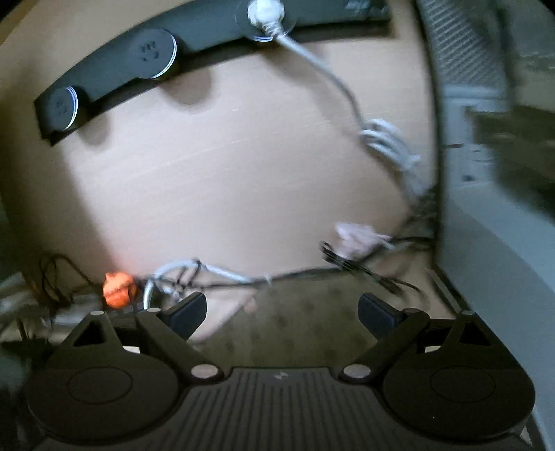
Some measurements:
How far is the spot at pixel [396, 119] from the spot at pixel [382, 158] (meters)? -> about 0.053 meters
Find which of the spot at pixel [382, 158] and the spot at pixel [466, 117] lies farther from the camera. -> the spot at pixel [382, 158]
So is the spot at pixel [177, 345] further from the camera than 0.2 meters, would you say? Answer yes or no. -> no
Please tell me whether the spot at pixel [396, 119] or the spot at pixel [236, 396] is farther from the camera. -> the spot at pixel [396, 119]
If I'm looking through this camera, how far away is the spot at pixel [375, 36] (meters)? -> about 0.218 meters
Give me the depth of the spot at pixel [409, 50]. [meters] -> about 0.222 meters
